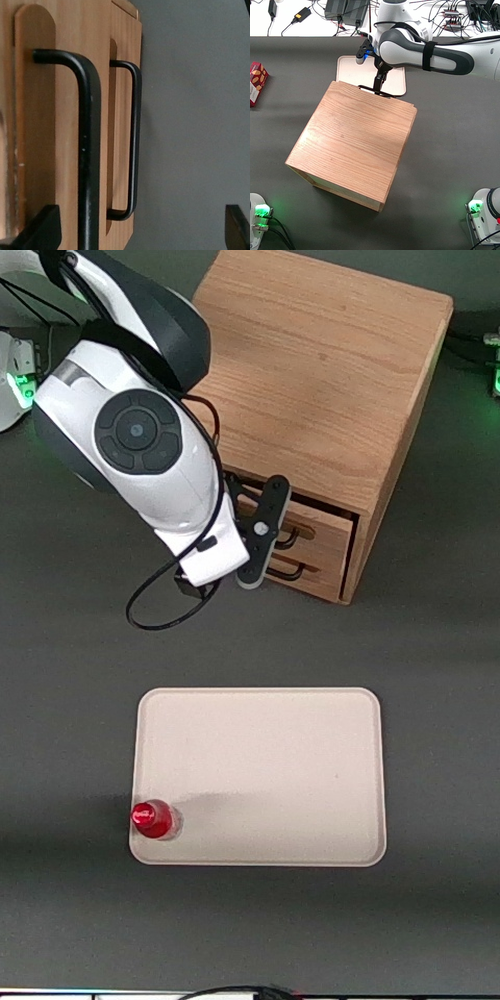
### How far away does point (109, 240) sit from the point where this was shot? Reply in plain English.
Relative to the camera, point (109, 240) sits at a depth of 0.331 metres.

### Distance from camera to point (134, 199): does it exceed 0.6 metres? Return a boolean.
False

### How far from point (34, 80) is point (219, 153)? Reply in plain English.
distance from point (219, 153) to point (34, 80) is roughly 0.312 metres

### depth of point (72, 11)
Reply in plain English.
The range from the camera to point (72, 11) is 0.180 metres.

### When you look at this photo, can you tell me which of the two, point (91, 82) or point (219, 153), is positioned farther away from the camera that took it? Reply in plain English.
Of point (91, 82) and point (219, 153), the one sitting further away is point (219, 153).

### Compute the depth of point (243, 9) in camera coordinates. Reply in plain English.
Measured from the camera, point (243, 9) is 0.347 metres away.

